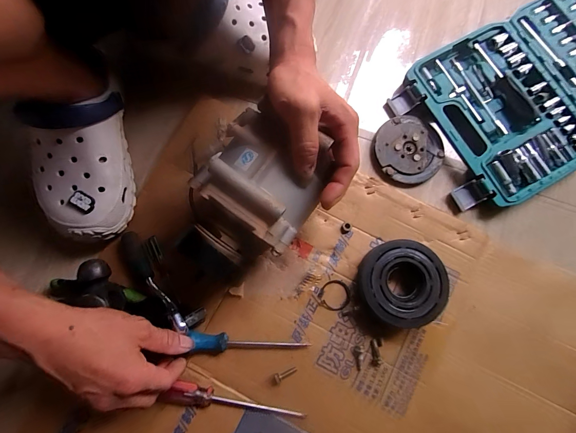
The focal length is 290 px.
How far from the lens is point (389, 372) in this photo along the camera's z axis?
0.36 metres

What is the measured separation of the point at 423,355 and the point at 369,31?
495 millimetres

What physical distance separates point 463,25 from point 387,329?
0.50 m

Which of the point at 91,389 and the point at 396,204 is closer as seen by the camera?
the point at 91,389

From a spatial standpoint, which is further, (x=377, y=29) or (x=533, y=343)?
(x=377, y=29)

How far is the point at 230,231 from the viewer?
29.2 cm

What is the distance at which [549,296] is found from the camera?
381 mm

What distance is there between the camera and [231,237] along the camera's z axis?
0.29 metres

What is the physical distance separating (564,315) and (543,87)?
12.51 inches

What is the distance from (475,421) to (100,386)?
40.4cm

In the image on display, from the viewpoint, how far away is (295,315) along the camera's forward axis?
372 millimetres

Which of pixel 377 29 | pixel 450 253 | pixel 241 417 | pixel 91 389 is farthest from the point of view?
pixel 377 29

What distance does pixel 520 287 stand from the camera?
1.270 ft

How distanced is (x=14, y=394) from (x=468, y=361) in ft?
1.81

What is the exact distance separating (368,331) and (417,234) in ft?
0.47

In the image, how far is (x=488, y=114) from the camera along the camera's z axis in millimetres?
420

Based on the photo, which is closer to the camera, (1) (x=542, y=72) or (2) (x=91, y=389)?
(2) (x=91, y=389)

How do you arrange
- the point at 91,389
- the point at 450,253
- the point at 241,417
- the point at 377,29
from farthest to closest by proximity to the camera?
1. the point at 377,29
2. the point at 450,253
3. the point at 241,417
4. the point at 91,389

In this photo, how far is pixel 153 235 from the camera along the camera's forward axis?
0.38 metres

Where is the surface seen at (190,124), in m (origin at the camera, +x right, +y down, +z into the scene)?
(-0.140, -0.131, 0.417)

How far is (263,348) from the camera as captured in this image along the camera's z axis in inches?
14.21

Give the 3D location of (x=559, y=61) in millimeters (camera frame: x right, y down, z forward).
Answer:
(401, -229, 431)

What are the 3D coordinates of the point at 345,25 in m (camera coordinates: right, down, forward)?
(0.098, -0.322, 0.494)
